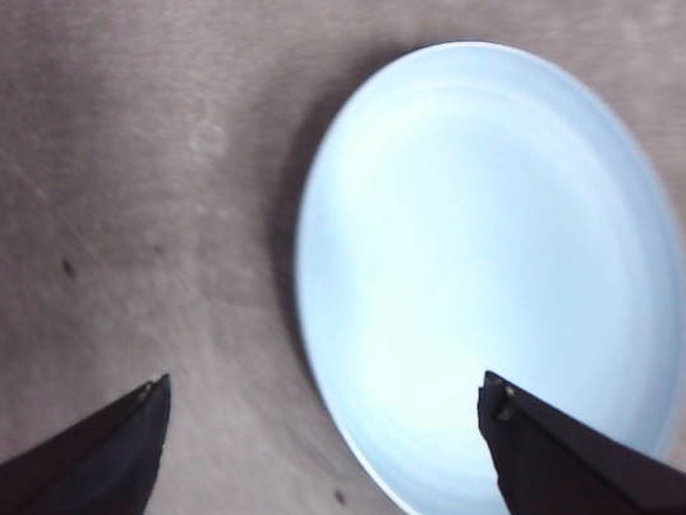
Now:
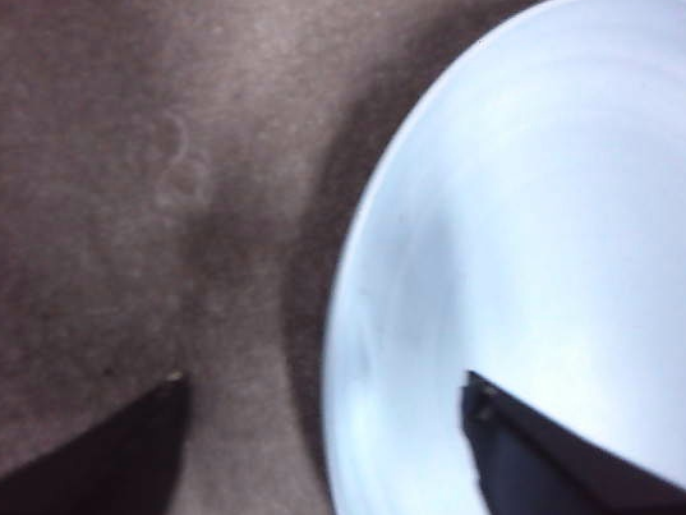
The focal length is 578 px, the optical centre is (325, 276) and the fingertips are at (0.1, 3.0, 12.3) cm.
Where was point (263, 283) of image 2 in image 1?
[256, 206]
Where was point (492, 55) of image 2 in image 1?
[395, 78]
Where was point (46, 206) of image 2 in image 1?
[123, 139]
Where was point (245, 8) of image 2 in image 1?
[248, 38]
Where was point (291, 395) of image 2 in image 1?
[273, 282]
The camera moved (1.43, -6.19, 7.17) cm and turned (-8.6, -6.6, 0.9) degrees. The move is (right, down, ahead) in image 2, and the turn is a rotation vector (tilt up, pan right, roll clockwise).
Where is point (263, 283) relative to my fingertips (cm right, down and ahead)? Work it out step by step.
Same point in image 1: (256, 206)
Lens distortion: small
With the camera's turn undone = (256, 206) rotated by (8.6, 6.6, -0.9) degrees = (320, 117)
Disparity in y = 117 − 283 = -166 px
Pixels from centre = 117 − 276 = -159 px
Depth = (focal length × move down − pixels from centre × move ahead) ÷ disparity = (578 × (-6.19) − (-159) × 7.17) ÷ (-166) = (-3577.82 − (-1140.03)) ÷ (-166) = -2437.79 ÷ (-166) = 14.7 cm
Right of the camera = (x − centre x) × depth ÷ focal length = (263 − 325) × 14.7 ÷ 578 = -1.6 cm
Down from the camera = (y − centre y) × depth ÷ focal length = (283 − 276) × 14.7 ÷ 578 = 0.2 cm
From the fingertips = (right, down, depth) − fingertips = (-1.6, 0.2, 14.7) − (0.1, 3.0, 12.3) = (-1.7, -2.8, 2.4) cm
Is that point where the fingertips would close? no
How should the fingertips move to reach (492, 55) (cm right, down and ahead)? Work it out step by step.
Same point in image 1: (395, 78)
Lens distortion: small
With the camera's turn undone = (395, 78) rotated by (8.6, 6.6, -0.9) degrees = (467, -32)
Disparity in y = -32 − 55 = -87 px
Pixels from centre = -32 − 276 = -308 px
Depth = (focal length × move down − pixels from centre × move ahead) ÷ disparity = (578 × (-6.19) − (-308) × 7.17) ÷ (-87) = (-3577.82 − (-2208.36)) ÷ (-87) = -1369.46 ÷ (-87) = 15.7 cm
Right of the camera = (x − centre x) × depth ÷ focal length = (492 − 325) × 15.7 ÷ 578 = 4.5 cm
Down from the camera = (y − centre y) × depth ÷ focal length = (55 − 276) × 15.7 ÷ 578 = -6.0 cm
From the fingertips = (right, down, depth) − fingertips = (4.5, -6.0, 15.7) − (0.1, 3.0, 12.3) = (4.4, -9.0, 3.4) cm
Is that point where the fingertips would close? no
